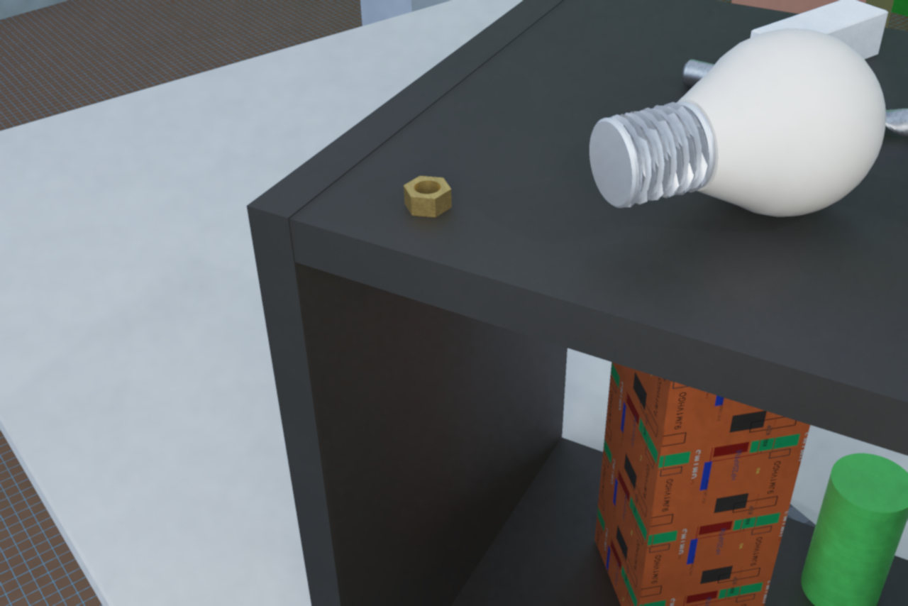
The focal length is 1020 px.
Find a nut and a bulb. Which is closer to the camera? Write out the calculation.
Nut: at (427, 196), depth ≈ 30.8 cm
Bulb: at (753, 130), depth ≈ 27.4 cm
Depths: 27.4 < 30.8
Closer: bulb
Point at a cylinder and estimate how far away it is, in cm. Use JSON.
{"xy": [856, 531], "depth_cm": 50.2}
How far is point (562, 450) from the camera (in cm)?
64.1
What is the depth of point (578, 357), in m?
0.740
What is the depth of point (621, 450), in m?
0.507
